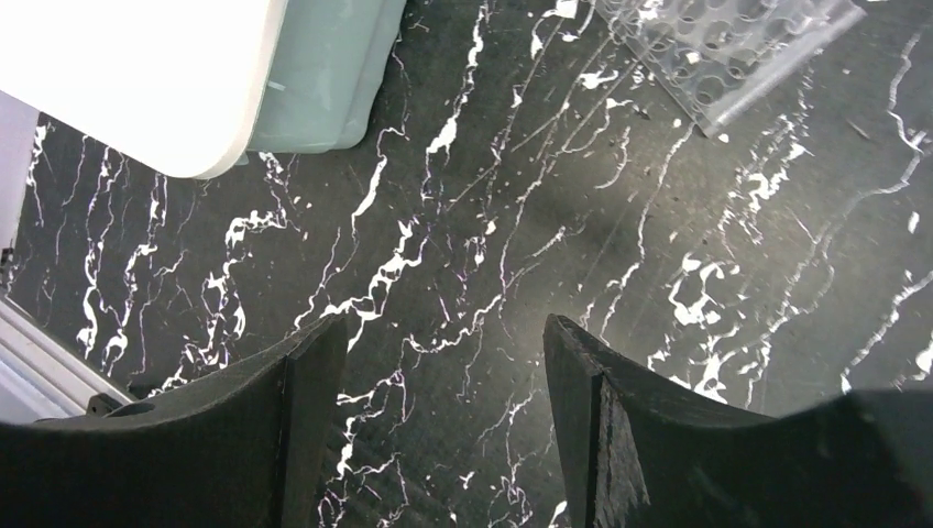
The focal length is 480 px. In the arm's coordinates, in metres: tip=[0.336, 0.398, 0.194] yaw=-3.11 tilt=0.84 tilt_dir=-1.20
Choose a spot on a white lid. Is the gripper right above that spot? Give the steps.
White lid: pixel (141, 70)
Where the gripper would land: (544, 272)
Gap right in the image ≈ -0.145 m
Gap up in the image ≈ 0.098 m
Image right, in the arm's axes = (cos(yaw), sin(yaw)) = (cos(-3.11), sin(-3.11)) = (-1.000, -0.032)
Image up, in the arm's axes = (-sin(yaw), cos(yaw)) = (0.032, -1.000)
Move = gap right · image right + gap up · image up = -0.145 · (-1.000, -0.032) + 0.098 · (0.032, -1.000) = (0.148, -0.093) m
New position = tip + move = (0.336, 0.398) + (0.148, -0.093) = (0.484, 0.305) m
Distance to move = √(0.148² + (-0.093)²) = 0.175 m
Lined up (within 0.02 m)? 0.175 ≥ 0.02, so no
